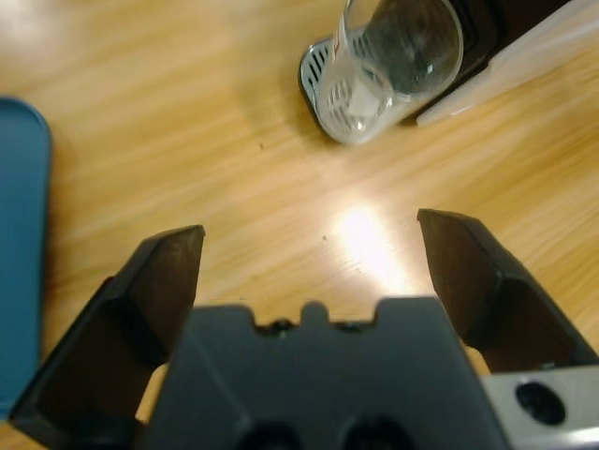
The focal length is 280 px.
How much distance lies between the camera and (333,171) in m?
0.257

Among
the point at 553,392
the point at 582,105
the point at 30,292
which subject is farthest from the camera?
the point at 582,105

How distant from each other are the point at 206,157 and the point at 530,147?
34.1 centimetres

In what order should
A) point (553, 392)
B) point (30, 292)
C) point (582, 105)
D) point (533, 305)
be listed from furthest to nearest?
point (582, 105) > point (30, 292) > point (533, 305) > point (553, 392)

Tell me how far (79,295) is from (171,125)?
153mm

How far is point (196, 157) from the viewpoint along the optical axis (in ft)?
0.760

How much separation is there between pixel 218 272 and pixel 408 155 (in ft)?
0.692

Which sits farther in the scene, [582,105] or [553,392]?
[582,105]

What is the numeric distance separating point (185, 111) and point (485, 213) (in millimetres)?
306

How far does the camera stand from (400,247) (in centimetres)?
27.3

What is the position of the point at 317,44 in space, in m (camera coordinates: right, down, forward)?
(0.010, -0.161, 0.226)

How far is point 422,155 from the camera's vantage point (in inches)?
10.89

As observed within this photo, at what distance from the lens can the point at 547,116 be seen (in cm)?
30.9

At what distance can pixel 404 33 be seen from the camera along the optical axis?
0.656ft

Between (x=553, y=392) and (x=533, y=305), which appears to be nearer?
(x=553, y=392)

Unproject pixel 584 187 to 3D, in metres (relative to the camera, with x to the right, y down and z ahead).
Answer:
(0.332, -0.065, 0.323)

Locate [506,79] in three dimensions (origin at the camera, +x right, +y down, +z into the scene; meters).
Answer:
(0.159, -0.129, 0.217)

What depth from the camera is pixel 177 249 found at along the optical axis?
0.322ft

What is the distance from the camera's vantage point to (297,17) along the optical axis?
0.815ft

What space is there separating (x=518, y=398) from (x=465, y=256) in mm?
49

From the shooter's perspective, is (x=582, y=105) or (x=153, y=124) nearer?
(x=153, y=124)

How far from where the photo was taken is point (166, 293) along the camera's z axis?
8.9cm

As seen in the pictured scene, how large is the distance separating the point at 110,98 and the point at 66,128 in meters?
0.040
